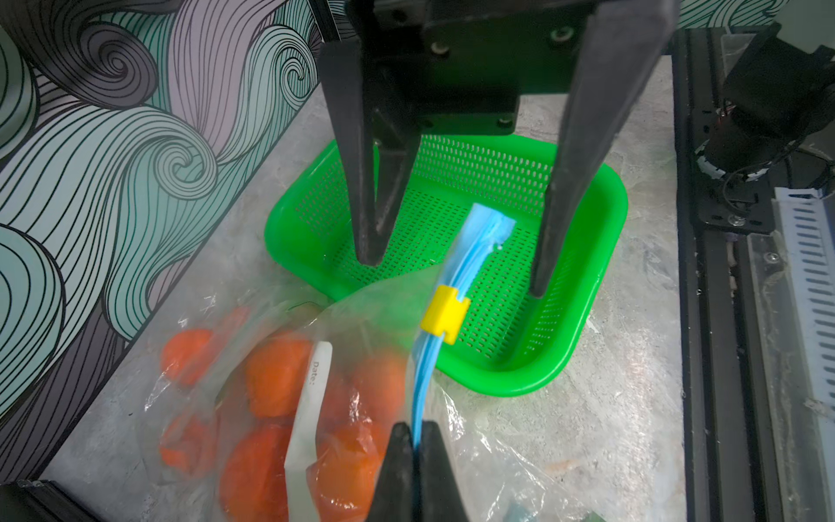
Let's figure out how wide the yellow slider seen at (444, 314) is. I need it in centimeters. Answer: 1.1
Looking at this photo, what's the depth of the yellow slider seen at (444, 314), in centimeters? Answer: 8.1
what depth is the green basket seen at (566, 296) at
I need it in centimeters. Answer: 27.0
If you measured straight from the yellow slider seen at (444, 314) to the green basket seen at (566, 296) with a ruler, what would you get, in centimeters? Answer: 23.2
